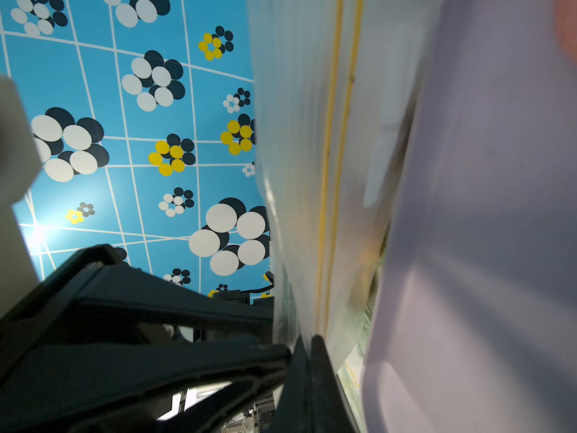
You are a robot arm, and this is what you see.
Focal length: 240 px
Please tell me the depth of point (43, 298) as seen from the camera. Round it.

10 cm.

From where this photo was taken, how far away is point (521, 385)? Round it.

7 cm.

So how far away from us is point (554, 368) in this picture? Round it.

6 cm.

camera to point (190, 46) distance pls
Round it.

49 cm.

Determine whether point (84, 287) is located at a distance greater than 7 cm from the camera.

Yes.

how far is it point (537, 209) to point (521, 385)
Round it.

5 cm.

